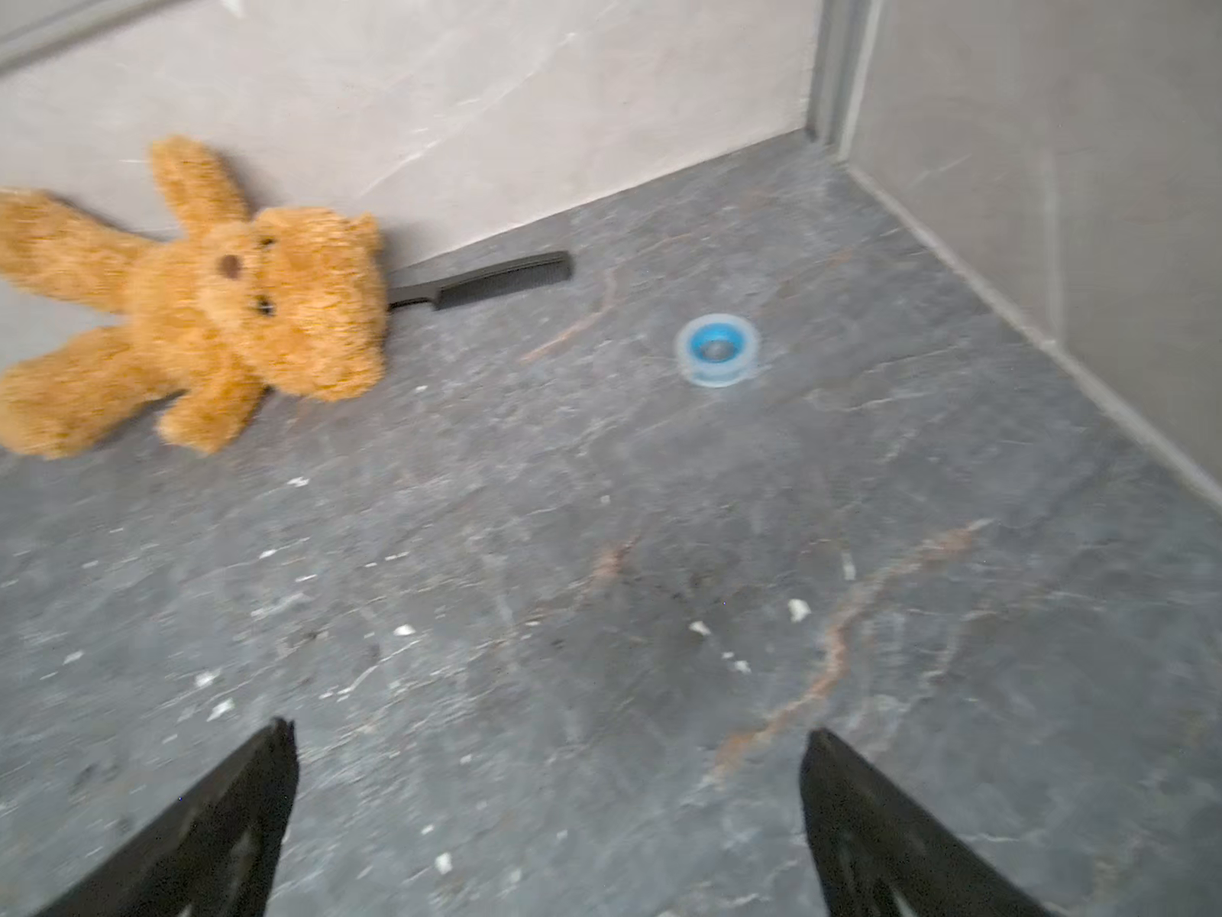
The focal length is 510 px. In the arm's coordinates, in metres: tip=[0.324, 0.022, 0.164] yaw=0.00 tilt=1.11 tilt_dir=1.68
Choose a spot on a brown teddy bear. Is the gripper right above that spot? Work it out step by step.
Brown teddy bear: at (188, 302)
Spot straight below the gripper: (637, 821)
Offset right in the picture ≈ -0.306 m
Offset up in the picture ≈ 0.307 m
Picture right, in the arm's axes = (cos(yaw), sin(yaw)) = (cos(0.00), sin(0.00)) = (1.000, 0.000)
Picture up, in the arm's axes = (-sin(yaw), cos(yaw)) = (0.000, 1.000)
Move = offset right × picture right + offset up × picture up = -0.306 × (1.000, 0.000) + 0.307 × (0.000, 1.000) = (-0.306, 0.307) m
New position = tip + move = (0.324, 0.022) + (-0.306, 0.307) = (0.018, 0.329) m
Length of the move = √((-0.306)² + 0.307²) = 0.433 m
Lined up (within 0.02 m)? 0.433 ≥ 0.02, so no
